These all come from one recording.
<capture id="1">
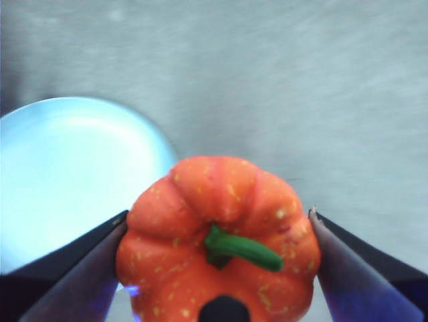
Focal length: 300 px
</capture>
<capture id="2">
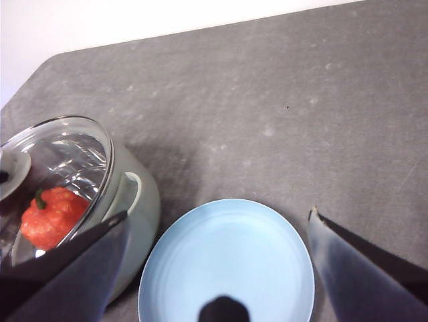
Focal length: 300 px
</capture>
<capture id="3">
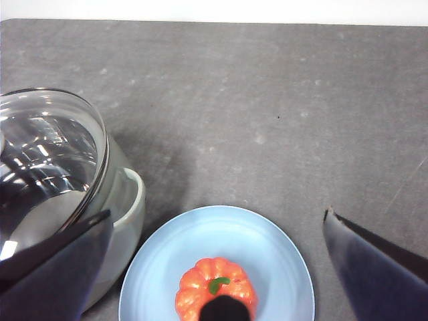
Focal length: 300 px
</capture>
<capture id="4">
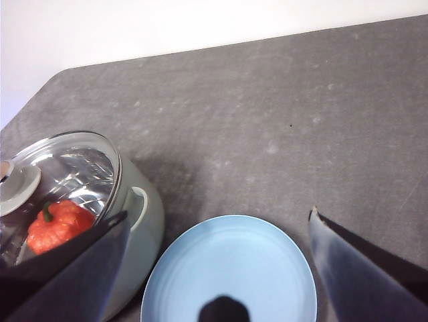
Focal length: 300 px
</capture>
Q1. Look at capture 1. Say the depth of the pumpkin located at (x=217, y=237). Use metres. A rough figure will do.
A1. The depth is 0.09 meters.

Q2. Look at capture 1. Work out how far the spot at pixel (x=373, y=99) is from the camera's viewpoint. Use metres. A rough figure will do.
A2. 0.50 meters.

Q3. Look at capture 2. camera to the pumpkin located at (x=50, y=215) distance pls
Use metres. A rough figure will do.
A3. It's about 0.36 meters away.

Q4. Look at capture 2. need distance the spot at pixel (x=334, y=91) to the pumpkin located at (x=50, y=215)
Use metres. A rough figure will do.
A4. 0.43 meters or so.

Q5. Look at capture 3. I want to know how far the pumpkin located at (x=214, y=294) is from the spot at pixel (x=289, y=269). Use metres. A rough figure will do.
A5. The distance is about 0.10 meters.

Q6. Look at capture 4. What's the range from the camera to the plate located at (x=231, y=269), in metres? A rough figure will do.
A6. Around 0.37 meters.

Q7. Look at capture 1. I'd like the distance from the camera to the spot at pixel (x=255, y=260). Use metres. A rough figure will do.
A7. The spot at pixel (x=255, y=260) sits about 0.09 meters away.

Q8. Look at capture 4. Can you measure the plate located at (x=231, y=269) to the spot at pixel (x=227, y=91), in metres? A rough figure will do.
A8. ~0.36 meters

